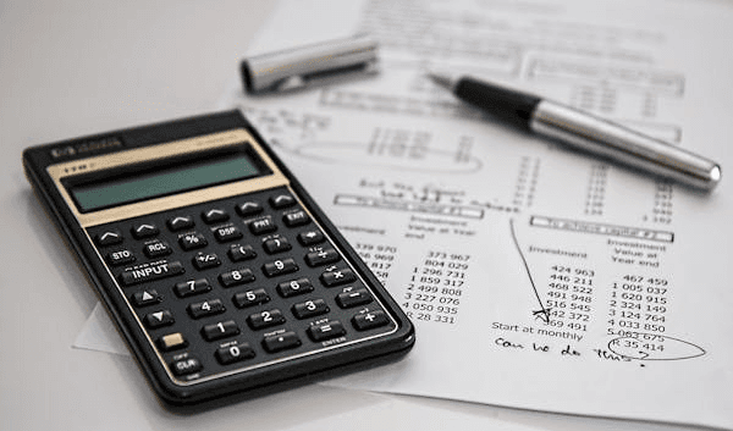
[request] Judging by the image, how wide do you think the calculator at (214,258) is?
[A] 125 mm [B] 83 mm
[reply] B
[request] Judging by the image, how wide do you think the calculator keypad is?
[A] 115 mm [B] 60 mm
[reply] B
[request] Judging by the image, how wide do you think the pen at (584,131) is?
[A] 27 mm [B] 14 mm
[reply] B
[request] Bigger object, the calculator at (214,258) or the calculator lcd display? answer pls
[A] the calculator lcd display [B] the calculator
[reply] B
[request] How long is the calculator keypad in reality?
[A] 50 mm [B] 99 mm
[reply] B
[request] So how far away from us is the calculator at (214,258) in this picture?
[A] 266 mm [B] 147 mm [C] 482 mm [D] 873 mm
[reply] C
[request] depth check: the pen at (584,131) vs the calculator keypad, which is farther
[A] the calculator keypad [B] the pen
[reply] B
